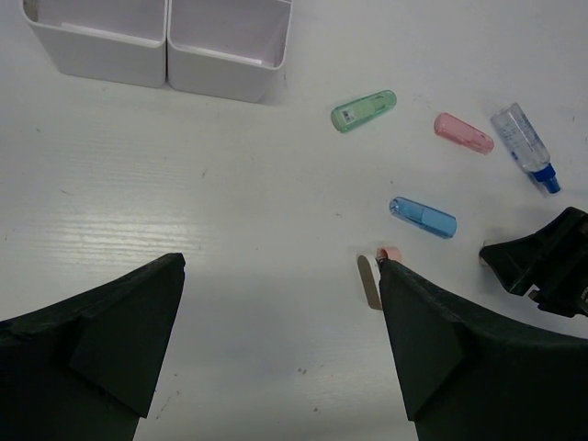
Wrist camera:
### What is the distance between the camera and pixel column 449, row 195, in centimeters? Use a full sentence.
The distance from the camera to pixel column 449, row 195 is 43.1 cm.

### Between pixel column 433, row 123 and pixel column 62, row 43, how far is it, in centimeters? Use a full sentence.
The real-world distance between pixel column 62, row 43 and pixel column 433, row 123 is approximately 38.2 cm.

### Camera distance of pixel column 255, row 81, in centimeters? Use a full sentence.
Measured from the camera, pixel column 255, row 81 is 32.3 cm away.

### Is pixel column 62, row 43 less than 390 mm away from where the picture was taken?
yes

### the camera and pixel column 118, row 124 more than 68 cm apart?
no

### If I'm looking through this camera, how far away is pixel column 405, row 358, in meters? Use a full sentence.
Relative to the camera, pixel column 405, row 358 sits at a depth of 0.113 m.

